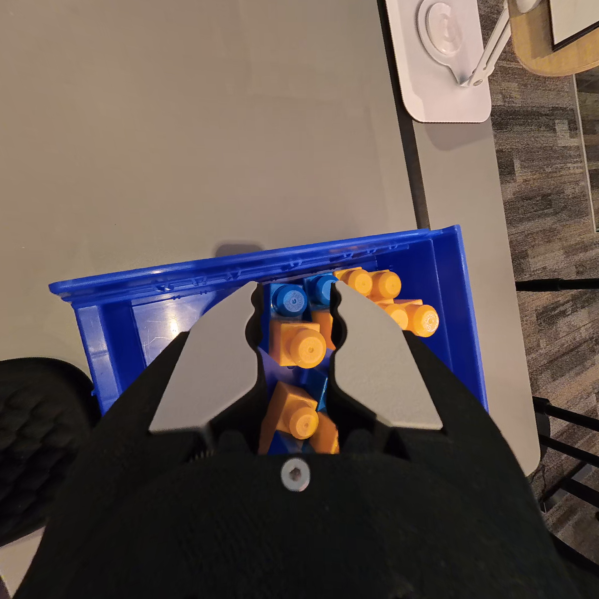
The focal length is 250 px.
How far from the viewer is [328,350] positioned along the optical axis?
26.9 centimetres

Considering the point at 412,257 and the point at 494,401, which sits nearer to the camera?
the point at 412,257

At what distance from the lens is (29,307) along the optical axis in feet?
0.642

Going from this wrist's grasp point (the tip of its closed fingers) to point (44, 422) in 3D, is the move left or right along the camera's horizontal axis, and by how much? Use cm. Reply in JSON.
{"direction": "left", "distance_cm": 18.5}

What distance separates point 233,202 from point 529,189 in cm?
208.6

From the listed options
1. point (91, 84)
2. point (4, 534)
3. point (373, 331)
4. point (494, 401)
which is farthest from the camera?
point (494, 401)

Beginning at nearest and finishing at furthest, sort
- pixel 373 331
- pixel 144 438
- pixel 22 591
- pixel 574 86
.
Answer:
pixel 22 591
pixel 144 438
pixel 373 331
pixel 574 86

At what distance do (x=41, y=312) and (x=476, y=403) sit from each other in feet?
0.931

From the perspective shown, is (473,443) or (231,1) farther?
(231,1)

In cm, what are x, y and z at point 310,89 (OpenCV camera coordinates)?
(1.2, -23.1, 27.7)

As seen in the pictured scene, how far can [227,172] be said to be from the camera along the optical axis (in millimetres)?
247

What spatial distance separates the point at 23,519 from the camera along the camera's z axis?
0.587ft

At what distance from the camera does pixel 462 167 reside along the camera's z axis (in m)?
0.358

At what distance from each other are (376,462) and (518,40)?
334 millimetres

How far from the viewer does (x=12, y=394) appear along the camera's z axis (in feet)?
0.583

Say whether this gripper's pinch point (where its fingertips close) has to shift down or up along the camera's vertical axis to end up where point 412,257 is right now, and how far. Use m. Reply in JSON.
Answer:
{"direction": "up", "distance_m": 0.036}

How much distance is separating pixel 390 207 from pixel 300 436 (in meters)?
0.277

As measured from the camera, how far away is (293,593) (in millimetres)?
37

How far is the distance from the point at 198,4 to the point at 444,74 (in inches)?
12.19

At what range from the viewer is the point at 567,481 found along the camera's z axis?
1622 millimetres

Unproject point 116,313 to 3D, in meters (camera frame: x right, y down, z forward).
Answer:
(-0.138, 0.010, 0.189)

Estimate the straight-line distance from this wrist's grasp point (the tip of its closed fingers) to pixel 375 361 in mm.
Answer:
74

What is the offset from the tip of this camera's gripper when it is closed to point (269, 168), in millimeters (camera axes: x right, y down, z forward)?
(-30, -130, 116)

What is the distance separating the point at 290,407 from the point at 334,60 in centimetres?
37.8

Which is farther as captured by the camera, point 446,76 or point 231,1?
point 446,76

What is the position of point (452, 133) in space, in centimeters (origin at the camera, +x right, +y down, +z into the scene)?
(21.4, -23.3, 35.1)

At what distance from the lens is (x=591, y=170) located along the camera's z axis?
1.840 meters
